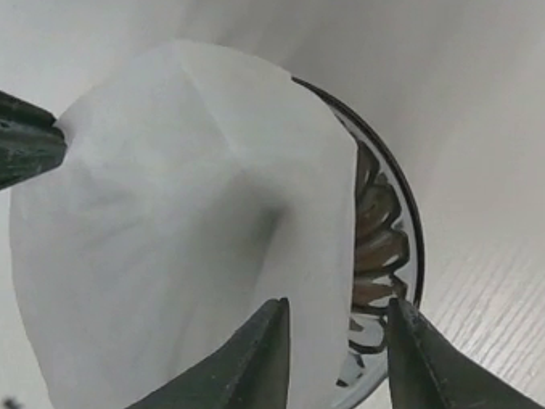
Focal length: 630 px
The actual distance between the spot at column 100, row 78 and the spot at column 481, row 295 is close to 24 cm.
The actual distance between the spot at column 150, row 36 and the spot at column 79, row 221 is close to 19 cm.
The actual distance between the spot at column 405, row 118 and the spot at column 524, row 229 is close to 9 cm.
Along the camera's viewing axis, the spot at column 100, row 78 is 35 cm out.
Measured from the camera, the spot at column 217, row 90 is 18 cm away.
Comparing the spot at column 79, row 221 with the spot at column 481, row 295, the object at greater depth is the spot at column 481, row 295.
